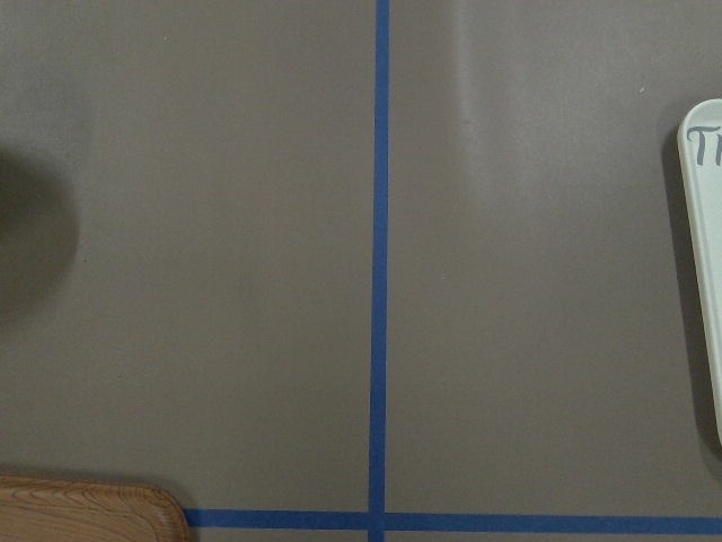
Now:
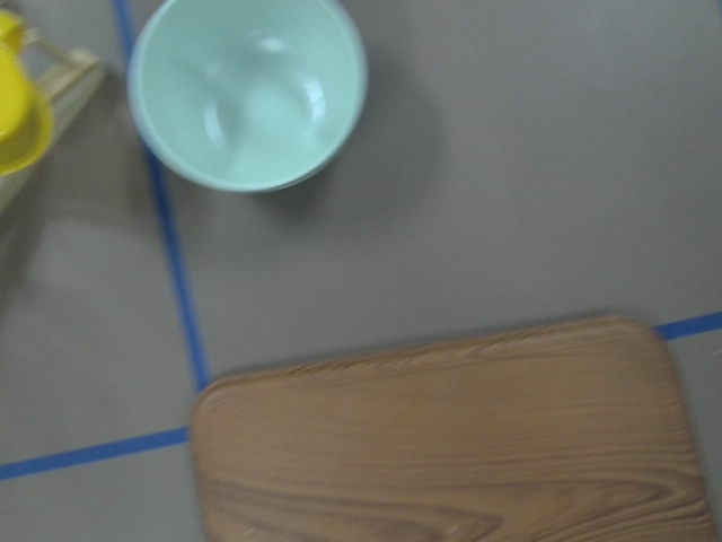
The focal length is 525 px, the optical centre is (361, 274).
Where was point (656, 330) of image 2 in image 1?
[187, 513]
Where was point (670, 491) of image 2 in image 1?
out of view
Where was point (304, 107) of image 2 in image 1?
out of view
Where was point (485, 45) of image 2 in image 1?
[137, 189]
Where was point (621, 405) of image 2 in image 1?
out of view
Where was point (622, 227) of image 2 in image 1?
[195, 397]
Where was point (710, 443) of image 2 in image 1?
out of view
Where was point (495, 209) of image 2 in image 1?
[84, 347]
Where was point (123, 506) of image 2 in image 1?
out of view
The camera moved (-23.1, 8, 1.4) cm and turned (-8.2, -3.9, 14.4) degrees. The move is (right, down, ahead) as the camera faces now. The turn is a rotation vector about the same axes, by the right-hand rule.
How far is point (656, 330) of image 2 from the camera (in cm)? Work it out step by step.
Same point in image 1: (187, 513)
Lens distortion: small
Corrected for the turn = (187, 513) rotated by (8.2, 3.9, -14.4) degrees = (285, 453)
Parallax in x = 285 - 656 = -371 px
Pixels from centre = 285 - 361 = -76 px
Depth = (focal length × move right - pixels from centre × move ahead) / parallax = (525 × (-23.1) - (-76) × 1.4) / (-371) = (-12127.5 - (-106.4)) / (-371) = -12021.1 / (-371) = 32.4 cm
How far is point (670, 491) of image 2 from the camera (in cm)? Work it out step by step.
Same point in image 1: out of view, so can't triangulate
Depth by eye ≈ 30.0 cm
